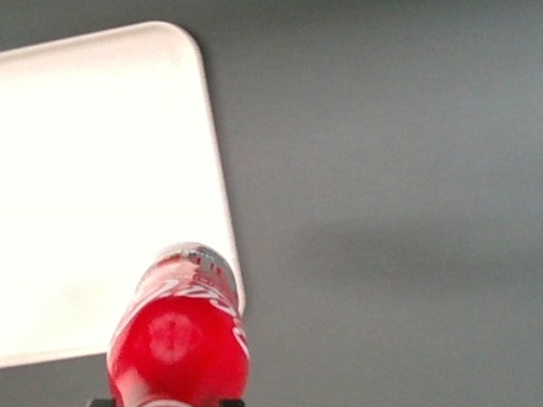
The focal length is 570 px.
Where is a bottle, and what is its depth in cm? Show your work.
Pixel: (179, 357)
Edge pixels: (113, 392), (241, 392)
Size in pixels = 241 - 113 = 128 px
Physical size ≈ 4.2 cm
Depth = focal length · physical size / size in pixels = 570 · 4.2 / 128 = 18.7 cm
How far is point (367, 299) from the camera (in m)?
0.49
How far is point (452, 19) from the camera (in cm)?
43.8
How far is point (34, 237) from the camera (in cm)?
49.3
